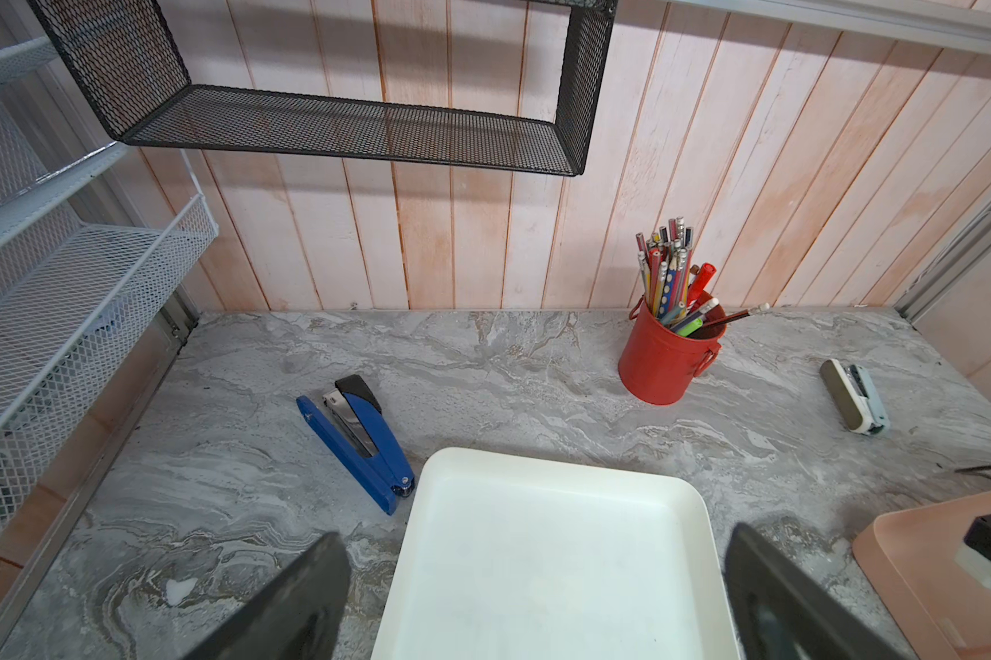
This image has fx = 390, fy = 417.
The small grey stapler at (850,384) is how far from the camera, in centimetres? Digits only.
50.3

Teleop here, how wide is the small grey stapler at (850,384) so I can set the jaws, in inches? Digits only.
2.1

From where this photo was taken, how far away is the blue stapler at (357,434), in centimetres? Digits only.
38.4

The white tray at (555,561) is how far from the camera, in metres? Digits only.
0.344

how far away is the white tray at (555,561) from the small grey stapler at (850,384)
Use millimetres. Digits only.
443

